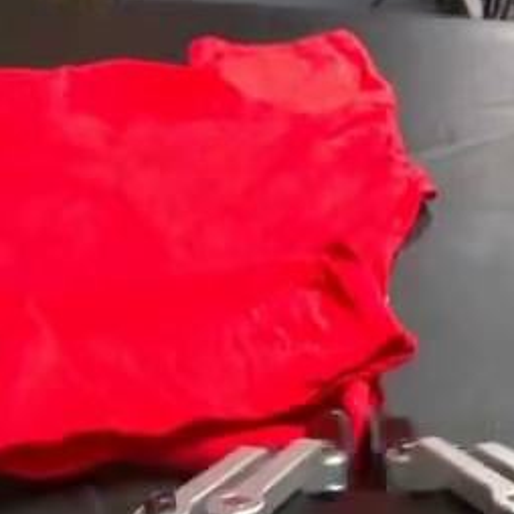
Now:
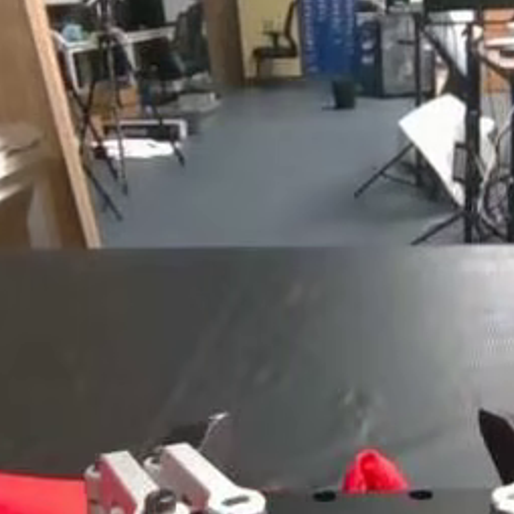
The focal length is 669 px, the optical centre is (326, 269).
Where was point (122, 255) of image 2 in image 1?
[135, 5]
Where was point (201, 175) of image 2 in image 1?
out of view
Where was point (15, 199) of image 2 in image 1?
out of view
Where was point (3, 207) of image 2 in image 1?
out of view
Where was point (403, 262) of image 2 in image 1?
[404, 27]
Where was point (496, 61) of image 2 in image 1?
out of view
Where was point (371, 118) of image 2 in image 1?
out of view
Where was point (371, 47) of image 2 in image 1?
out of view
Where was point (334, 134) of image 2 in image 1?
out of view
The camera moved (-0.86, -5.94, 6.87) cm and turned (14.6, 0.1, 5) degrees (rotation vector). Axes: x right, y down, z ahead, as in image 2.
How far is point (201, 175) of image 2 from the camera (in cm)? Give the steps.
Same point in image 1: out of view, so can't triangulate
Estimated depth ≈ 406.7 cm
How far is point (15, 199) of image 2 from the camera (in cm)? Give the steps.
Same point in image 1: out of view, so can't triangulate
Estimated depth ≈ 123.0 cm
